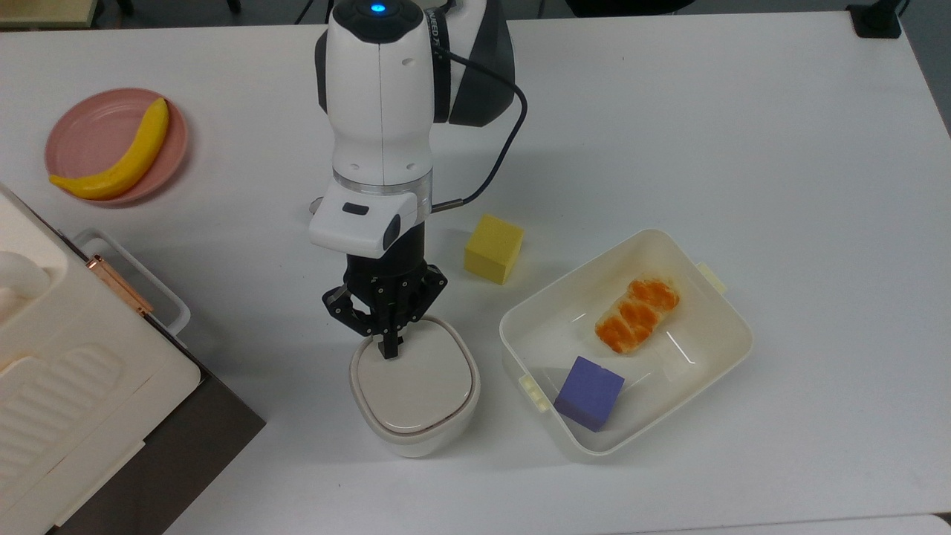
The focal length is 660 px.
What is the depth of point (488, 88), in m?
0.593
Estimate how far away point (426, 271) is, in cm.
66.5
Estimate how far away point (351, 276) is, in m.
0.628
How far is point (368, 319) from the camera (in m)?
0.679
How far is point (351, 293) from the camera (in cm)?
63.8
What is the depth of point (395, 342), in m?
0.700
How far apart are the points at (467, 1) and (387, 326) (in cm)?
32.4
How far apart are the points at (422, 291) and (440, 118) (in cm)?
17.8
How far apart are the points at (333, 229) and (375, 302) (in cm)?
13.2
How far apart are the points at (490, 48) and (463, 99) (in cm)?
4.9
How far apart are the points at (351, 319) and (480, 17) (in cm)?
30.8
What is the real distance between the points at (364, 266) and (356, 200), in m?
0.073
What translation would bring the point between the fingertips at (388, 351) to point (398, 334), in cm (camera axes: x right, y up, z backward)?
1.3, 2.0, 1.7
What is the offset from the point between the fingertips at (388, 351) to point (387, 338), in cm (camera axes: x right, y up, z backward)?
0.3, 1.7, 2.8
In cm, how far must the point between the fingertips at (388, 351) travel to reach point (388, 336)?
3.4
